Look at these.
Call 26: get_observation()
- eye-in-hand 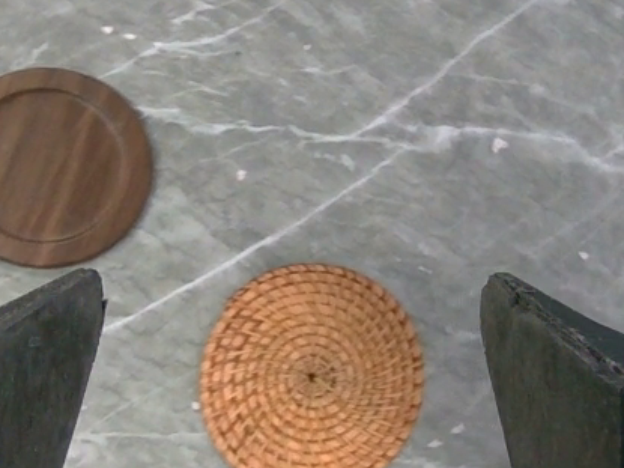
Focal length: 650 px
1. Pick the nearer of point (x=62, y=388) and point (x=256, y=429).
point (x=62, y=388)
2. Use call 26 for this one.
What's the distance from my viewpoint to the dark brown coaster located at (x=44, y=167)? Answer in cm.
28.6
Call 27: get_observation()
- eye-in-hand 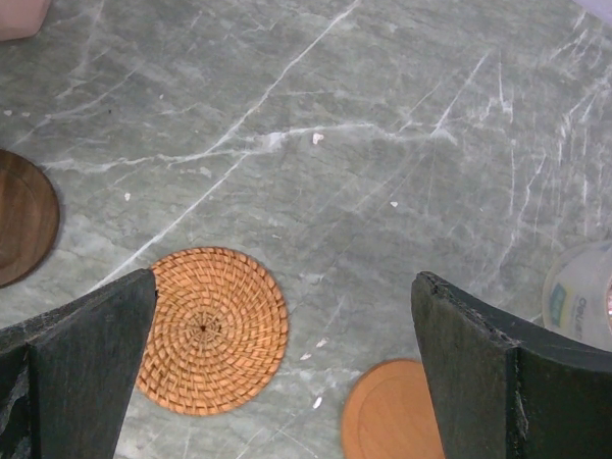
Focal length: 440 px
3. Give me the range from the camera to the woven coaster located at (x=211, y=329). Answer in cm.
28.6
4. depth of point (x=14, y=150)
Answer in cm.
28.0
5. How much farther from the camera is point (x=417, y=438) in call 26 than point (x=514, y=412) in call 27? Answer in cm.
24.3
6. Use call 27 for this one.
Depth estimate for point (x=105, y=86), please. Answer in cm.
30.1
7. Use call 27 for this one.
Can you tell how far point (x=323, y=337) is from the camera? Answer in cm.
30.8
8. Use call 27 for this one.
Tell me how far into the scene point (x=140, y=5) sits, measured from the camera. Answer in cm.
31.6
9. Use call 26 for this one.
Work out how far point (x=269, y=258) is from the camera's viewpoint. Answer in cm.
31.3
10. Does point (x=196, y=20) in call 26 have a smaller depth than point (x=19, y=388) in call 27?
No.
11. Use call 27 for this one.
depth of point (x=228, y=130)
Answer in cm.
31.7
